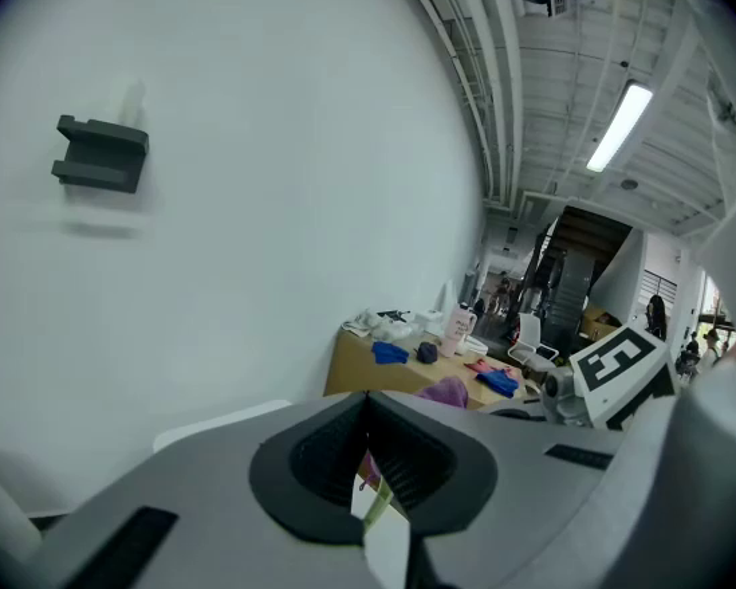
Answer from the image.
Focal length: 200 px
<question>What distance separates the spot at (221, 313) from the spot at (502, 385)?
A. 798.8 centimetres
B. 391.6 centimetres
C. 192.0 centimetres
D. 94.1 centimetres</question>
<answer>D</answer>
<question>What's the depth to the spot at (349, 136)?
A. 97.8 centimetres
B. 165.2 centimetres
C. 279.2 centimetres
D. 57.9 centimetres</question>
<answer>D</answer>
<question>how far away is the spot at (323, 122) from the camera in this shot
A. 29.3 centimetres
B. 49.0 centimetres</question>
<answer>B</answer>
<question>Camera distance of the spot at (343, 193)?
A. 31.4 centimetres
B. 281.7 centimetres
C. 65.3 centimetres
D. 135.6 centimetres</question>
<answer>C</answer>
<question>What is the distance between the spot at (284, 177) and the spot at (306, 301), measured point to point?
A. 85.5 centimetres
B. 38.8 centimetres
C. 126.9 centimetres
D. 57.6 centimetres</question>
<answer>B</answer>
<question>Depth to the spot at (221, 313), please.
A. 44.6 centimetres
B. 97.5 centimetres
C. 213.1 centimetres
D. 466.1 centimetres</question>
<answer>A</answer>
<question>I'm checking: the spot at (306, 301) further than 33 centimetres from the camera?
A. Yes
B. No</question>
<answer>A</answer>
<question>Please determine how far apart the spot at (343, 193) and the spot at (349, 136) are.
A. 20.1 centimetres
B. 2.9 centimetres
C. 5.5 centimetres
D. 10.5 centimetres</question>
<answer>A</answer>
